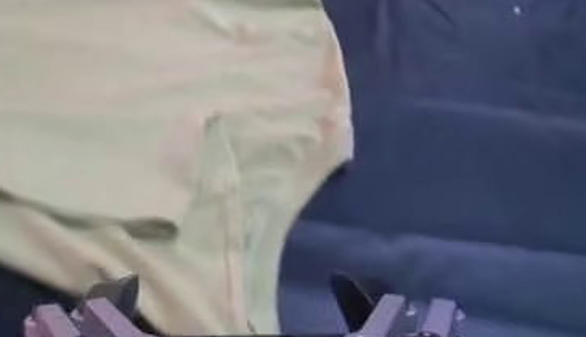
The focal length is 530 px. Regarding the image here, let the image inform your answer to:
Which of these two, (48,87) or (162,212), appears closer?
(162,212)

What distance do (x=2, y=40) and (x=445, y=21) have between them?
1.288 ft

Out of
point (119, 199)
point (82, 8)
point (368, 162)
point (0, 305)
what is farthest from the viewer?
point (82, 8)

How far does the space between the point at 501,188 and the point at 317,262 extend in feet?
0.448

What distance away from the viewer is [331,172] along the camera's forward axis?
364 millimetres

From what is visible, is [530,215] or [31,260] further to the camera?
[530,215]

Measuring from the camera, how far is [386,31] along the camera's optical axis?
0.477m

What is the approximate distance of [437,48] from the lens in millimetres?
463

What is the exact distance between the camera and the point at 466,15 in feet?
1.638

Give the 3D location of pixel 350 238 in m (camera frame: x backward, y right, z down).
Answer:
(-0.332, 0.034, 0.042)

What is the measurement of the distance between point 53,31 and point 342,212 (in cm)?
30.2

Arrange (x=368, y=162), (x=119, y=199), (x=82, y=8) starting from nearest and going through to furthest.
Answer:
(x=119, y=199)
(x=368, y=162)
(x=82, y=8)

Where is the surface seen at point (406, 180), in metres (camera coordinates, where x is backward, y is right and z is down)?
(-0.367, 0.074, 0.008)

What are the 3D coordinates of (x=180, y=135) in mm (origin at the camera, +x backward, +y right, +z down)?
(-366, -80, -23)

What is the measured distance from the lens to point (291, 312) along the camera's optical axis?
29.7 centimetres

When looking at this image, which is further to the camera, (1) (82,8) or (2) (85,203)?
(1) (82,8)

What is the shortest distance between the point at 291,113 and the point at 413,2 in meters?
0.197

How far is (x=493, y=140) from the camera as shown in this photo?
0.396 metres

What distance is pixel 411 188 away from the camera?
0.361 meters

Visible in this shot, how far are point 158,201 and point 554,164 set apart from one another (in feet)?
0.874

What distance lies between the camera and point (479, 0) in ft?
1.693

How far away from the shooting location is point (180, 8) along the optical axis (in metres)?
0.470

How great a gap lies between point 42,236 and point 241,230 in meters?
0.121
